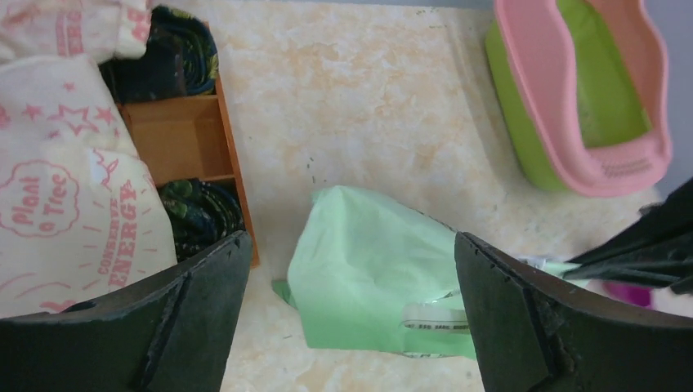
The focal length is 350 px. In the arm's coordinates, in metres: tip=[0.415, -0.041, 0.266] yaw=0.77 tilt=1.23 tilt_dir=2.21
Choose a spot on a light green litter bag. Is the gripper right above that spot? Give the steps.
Light green litter bag: at (371, 286)
Where the gripper would land: (300, 269)
Offset right in the picture ≈ 0.048 m
Offset up in the picture ≈ -0.010 m
Picture right, in the arm's axes = (cos(yaw), sin(yaw)) = (cos(0.77), sin(0.77)) = (0.718, 0.696)
Picture up, in the arm's axes = (-sin(yaw), cos(yaw)) = (-0.696, 0.718)
Move = offset right × picture right + offset up × picture up = 0.048 × (0.718, 0.696) + (-0.010) × (-0.696, 0.718) = (0.041, 0.026) m
Goal = tip + move = (0.415, -0.041) + (0.041, 0.026) = (0.456, -0.015) m
Length of the move = √(0.041² + 0.026²) = 0.049 m
Lined up (within 0.02 m)? 0.049 ≥ 0.02, so no
